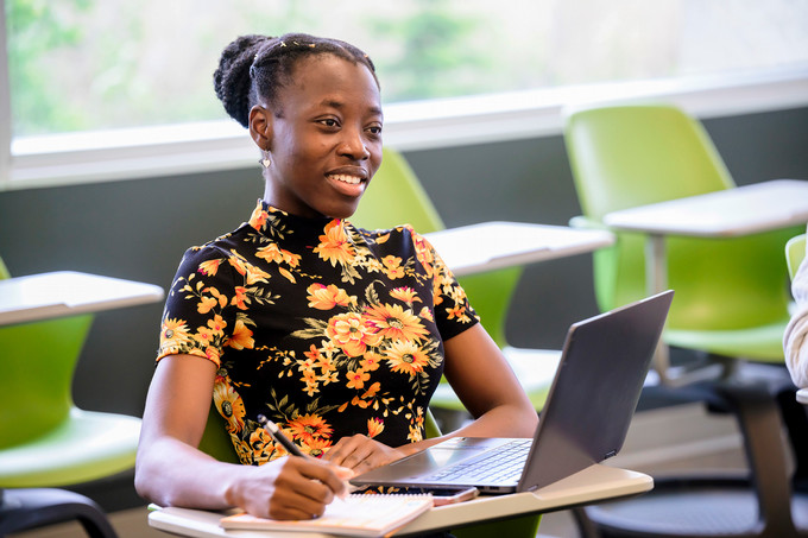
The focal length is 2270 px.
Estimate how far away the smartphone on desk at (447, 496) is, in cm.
263.8
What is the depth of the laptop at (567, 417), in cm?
272.6
